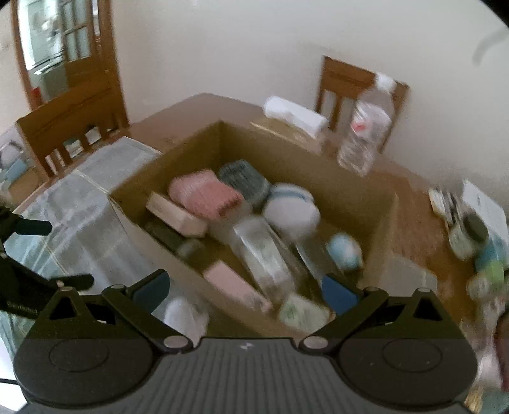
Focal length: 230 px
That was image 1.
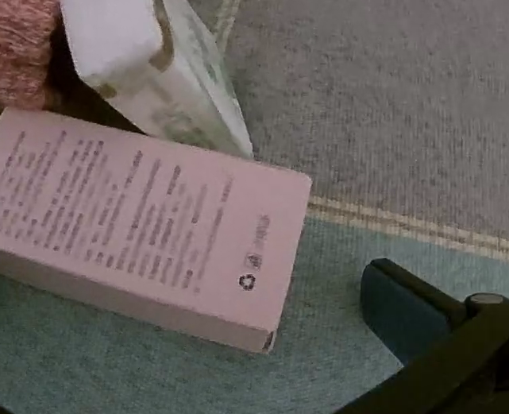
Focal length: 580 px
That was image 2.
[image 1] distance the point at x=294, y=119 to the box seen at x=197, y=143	0.21 m
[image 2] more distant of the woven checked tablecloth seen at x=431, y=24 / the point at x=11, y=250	the woven checked tablecloth seen at x=431, y=24
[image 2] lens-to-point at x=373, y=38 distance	0.20 m
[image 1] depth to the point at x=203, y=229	0.30 m
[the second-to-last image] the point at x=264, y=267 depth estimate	0.27 m
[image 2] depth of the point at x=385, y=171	0.18 m
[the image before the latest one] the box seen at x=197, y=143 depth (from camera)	0.34 m
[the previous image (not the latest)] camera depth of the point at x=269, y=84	1.10 m
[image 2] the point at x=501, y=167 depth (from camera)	0.19 m
